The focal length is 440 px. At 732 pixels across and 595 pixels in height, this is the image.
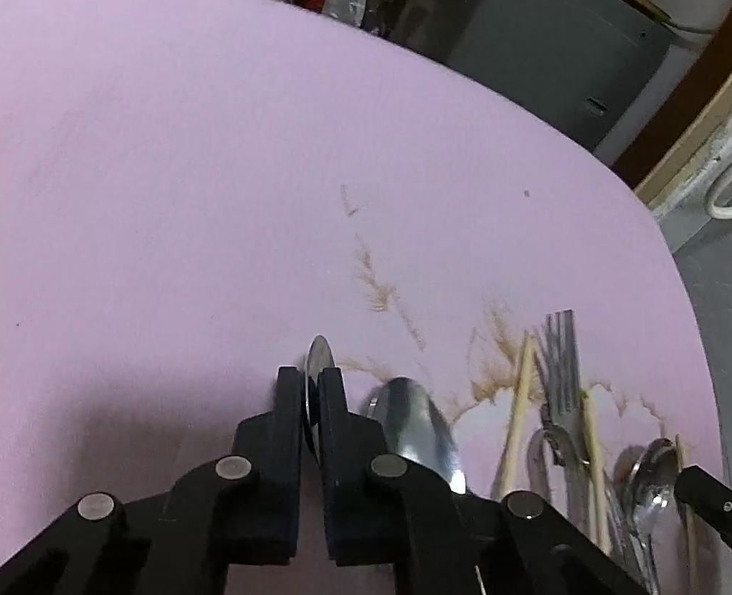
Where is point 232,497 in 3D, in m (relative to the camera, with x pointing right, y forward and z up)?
(-0.023, 0.072, -0.037)

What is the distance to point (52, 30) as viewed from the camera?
0.133 metres

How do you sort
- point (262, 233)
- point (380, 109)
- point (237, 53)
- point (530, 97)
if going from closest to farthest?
point (262, 233) < point (237, 53) < point (380, 109) < point (530, 97)

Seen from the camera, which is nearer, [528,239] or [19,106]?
[19,106]

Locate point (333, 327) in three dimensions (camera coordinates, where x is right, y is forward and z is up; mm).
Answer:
(-11, 150, -10)

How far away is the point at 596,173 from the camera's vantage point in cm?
28.1

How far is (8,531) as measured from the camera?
2.95 inches

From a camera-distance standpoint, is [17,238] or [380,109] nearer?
[17,238]

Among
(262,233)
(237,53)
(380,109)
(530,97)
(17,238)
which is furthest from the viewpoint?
(530,97)

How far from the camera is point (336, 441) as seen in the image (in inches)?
3.58

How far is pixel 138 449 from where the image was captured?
0.342 ft

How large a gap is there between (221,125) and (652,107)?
3.535 ft

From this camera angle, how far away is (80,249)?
122 mm

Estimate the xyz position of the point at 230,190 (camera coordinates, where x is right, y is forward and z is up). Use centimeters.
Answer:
(-5.1, 15.9, 4.1)

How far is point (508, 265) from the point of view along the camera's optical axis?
0.203m

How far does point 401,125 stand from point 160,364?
0.529ft

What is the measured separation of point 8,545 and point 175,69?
0.625 ft

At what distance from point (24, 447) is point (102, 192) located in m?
0.092

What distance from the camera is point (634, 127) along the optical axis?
0.887 m

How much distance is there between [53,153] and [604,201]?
1.036ft

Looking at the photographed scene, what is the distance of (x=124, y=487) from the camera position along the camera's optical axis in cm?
9.8

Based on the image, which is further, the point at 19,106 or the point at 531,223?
the point at 531,223

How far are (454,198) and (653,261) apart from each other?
0.176 m
